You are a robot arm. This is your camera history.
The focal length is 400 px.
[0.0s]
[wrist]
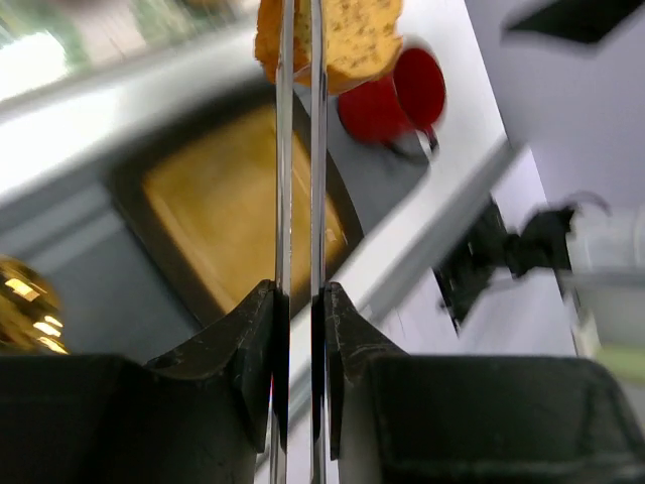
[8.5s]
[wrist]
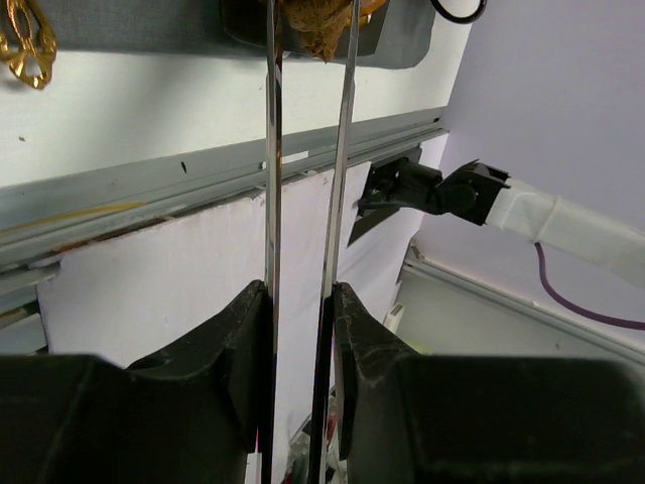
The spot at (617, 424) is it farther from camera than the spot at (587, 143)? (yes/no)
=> No
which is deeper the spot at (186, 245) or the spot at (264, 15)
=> spot at (186, 245)
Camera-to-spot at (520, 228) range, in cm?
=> 49.5
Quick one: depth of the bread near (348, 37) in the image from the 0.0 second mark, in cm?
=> 18.7
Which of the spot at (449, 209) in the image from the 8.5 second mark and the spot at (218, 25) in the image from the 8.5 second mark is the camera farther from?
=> spot at (449, 209) in the image from the 8.5 second mark
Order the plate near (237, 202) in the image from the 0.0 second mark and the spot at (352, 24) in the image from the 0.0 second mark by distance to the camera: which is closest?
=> spot at (352, 24) in the image from the 0.0 second mark
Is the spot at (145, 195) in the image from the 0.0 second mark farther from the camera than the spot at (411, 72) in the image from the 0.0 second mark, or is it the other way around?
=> spot at (411, 72) in the image from the 0.0 second mark
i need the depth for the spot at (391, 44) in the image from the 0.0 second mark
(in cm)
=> 20.2
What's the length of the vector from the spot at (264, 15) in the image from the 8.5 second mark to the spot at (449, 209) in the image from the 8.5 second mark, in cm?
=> 37.5
